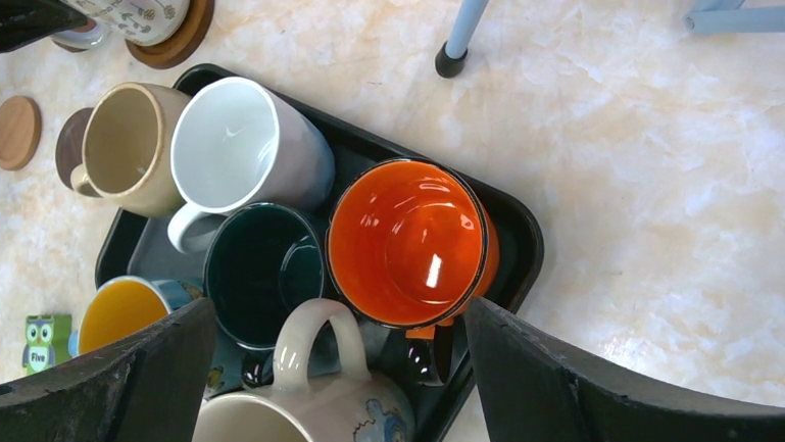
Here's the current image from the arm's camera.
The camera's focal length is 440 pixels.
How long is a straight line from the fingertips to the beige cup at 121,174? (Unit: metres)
I estimate 0.267 m.
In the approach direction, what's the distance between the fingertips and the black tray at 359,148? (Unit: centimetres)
I'd say 18.6 cm.
